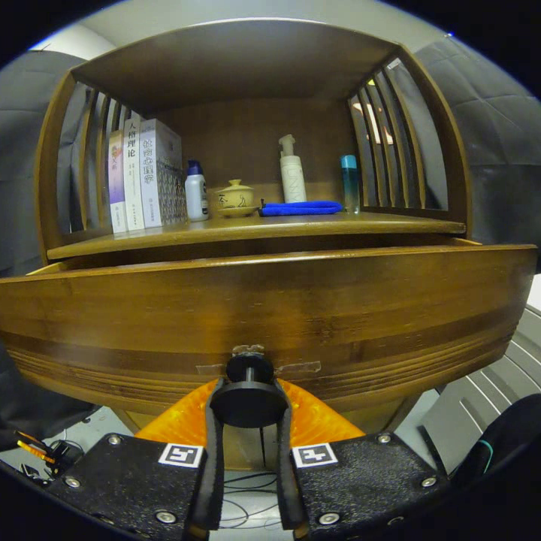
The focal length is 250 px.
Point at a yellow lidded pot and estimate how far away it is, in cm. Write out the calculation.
Pixel: (234, 197)
Edge pixels: (215, 200), (254, 196)
Apparent size = √((254 − 215)² + (200 − 196)²) = 39 px
Actual size ≈ 8.6 cm
Depth = focal length × actual size / apparent size = 250 × 8.6 / 39 = 55.1 cm
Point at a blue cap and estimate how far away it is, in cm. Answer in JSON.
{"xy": [194, 167], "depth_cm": 46.8}
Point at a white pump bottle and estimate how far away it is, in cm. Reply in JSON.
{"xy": [292, 173], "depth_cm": 51.4}
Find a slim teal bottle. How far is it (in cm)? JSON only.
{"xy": [350, 182], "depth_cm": 50.1}
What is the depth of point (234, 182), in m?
0.502
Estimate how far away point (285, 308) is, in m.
0.133
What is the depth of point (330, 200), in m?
0.616
